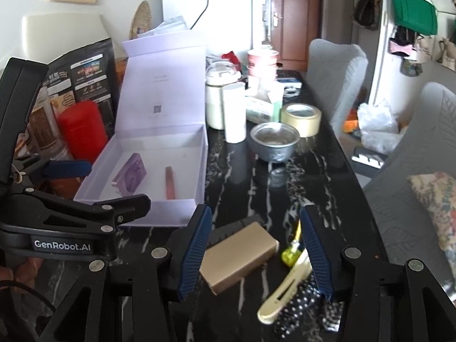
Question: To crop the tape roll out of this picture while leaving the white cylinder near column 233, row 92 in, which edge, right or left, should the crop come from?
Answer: right

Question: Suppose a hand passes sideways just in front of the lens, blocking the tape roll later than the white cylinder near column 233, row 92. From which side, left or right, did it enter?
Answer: left

